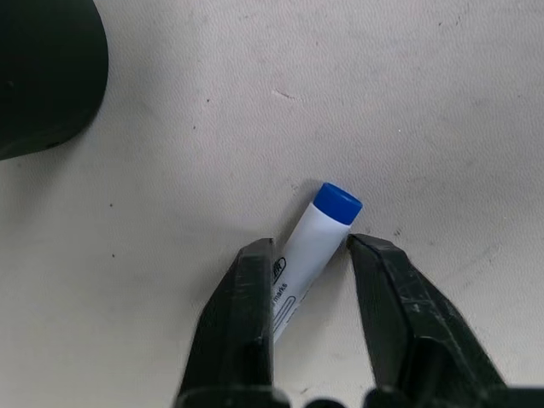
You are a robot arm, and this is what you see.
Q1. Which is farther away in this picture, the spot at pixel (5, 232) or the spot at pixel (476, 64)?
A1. The spot at pixel (5, 232)

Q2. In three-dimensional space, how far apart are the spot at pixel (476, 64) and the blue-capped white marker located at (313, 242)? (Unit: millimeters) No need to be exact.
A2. 67 mm

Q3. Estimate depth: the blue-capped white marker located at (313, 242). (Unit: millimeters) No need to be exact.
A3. 94 mm

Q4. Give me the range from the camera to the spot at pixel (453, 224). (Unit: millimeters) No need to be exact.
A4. 105 mm

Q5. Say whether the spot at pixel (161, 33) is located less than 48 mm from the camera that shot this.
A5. No

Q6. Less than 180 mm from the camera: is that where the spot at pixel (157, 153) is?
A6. Yes

